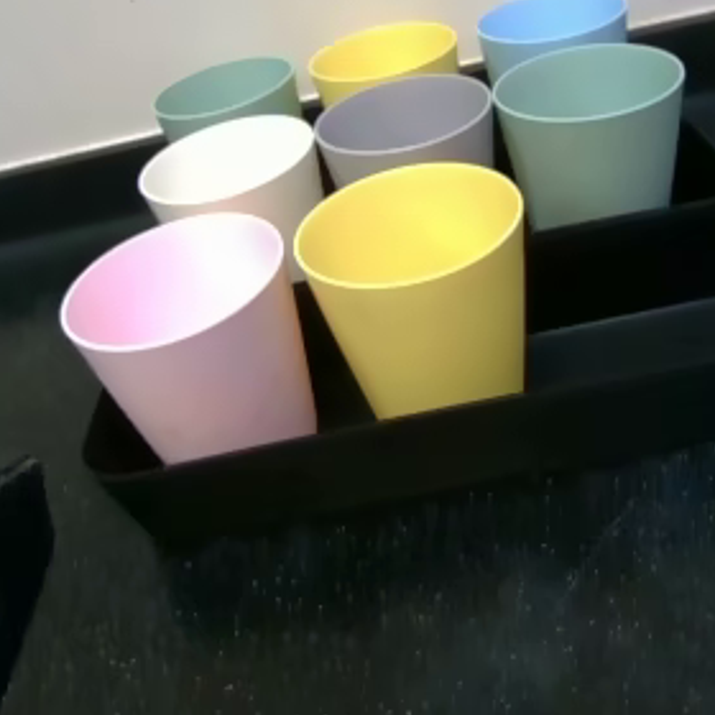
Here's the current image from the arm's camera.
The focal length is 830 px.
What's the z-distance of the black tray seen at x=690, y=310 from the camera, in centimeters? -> 34 centimetres
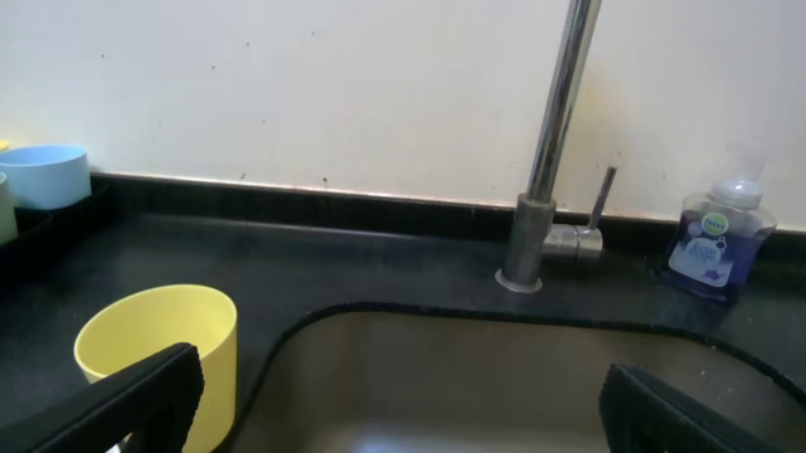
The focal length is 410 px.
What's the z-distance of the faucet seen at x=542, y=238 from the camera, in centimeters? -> 38 centimetres
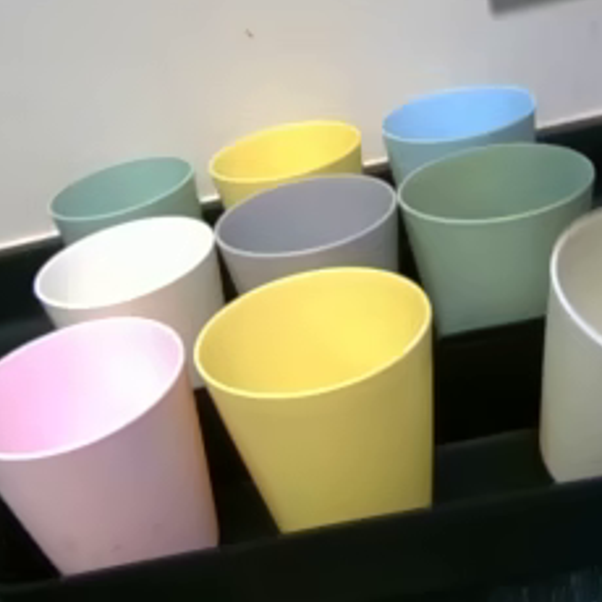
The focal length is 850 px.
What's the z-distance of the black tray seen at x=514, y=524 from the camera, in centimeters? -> 27 centimetres
